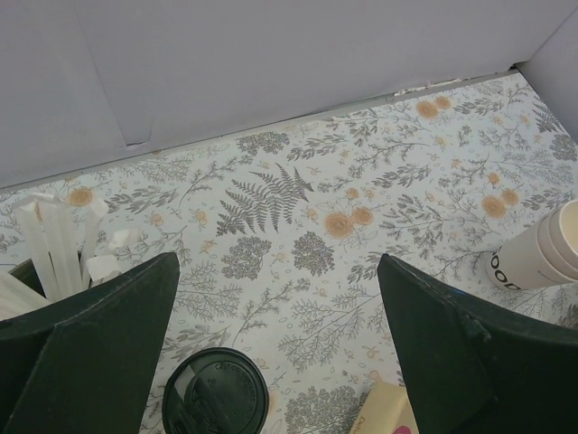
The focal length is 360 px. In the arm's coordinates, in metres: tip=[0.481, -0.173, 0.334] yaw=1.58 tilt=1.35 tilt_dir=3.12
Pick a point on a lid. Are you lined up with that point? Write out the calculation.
Lid: pixel (215, 393)
Where the gripper would land, going straight down: (240, 351)
Gap right in the image ≈ -0.023 m
Gap up in the image ≈ -0.048 m
Image right, in the arm's axes = (cos(yaw), sin(yaw)) = (cos(1.58), sin(1.58)) = (-0.009, 1.000)
Image up, in the arm's axes = (-sin(yaw), cos(yaw)) = (-1.000, -0.009)
Move = gap right × image right + gap up × image up = -0.023 × (-0.009, 1.000) + (-0.048) × (-1.000, -0.009) = (0.048, -0.023) m
Goal = tip + move = (0.481, -0.173) + (0.048, -0.023) = (0.529, -0.196) m
Distance to move = √(0.048² + (-0.023)²) = 0.053 m
Lined up (within 0.02 m)? 0.053 ≥ 0.02, so no
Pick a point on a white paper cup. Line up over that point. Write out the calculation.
White paper cup: pixel (564, 219)
Where the gripper would land, going straight down: (240, 351)
Gap right in the image ≈ 0.345 m
Gap up in the image ≈ 0.130 m
Image right, in the arm's axes = (cos(yaw), sin(yaw)) = (cos(1.58), sin(1.58)) = (-0.009, 1.000)
Image up, in the arm's axes = (-sin(yaw), cos(yaw)) = (-1.000, -0.009)
Move = gap right × image right + gap up × image up = 0.345 × (-0.009, 1.000) + 0.130 × (-1.000, -0.009) = (-0.133, 0.344) m
Goal = tip + move = (0.481, -0.173) + (-0.133, 0.344) = (0.348, 0.171) m
Distance to move = √((-0.133)² + 0.344²) = 0.369 m
Lined up before moving (within 0.02 m)? 0.369 ≥ 0.02, so no
